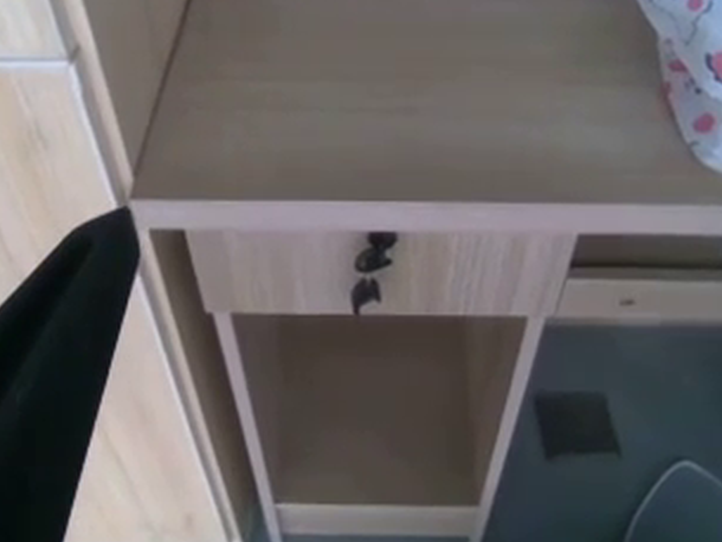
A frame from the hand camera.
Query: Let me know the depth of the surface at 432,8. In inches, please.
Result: Estimated at 27.1 inches.
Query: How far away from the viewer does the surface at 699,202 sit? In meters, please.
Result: That's 0.538 meters.
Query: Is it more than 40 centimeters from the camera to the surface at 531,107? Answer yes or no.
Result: yes
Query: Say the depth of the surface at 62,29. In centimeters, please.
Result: Close to 43.8 centimeters.
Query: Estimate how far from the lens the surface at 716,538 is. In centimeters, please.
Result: The camera is 108.1 centimeters from the surface at 716,538.
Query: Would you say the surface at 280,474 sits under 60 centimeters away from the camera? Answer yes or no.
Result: no
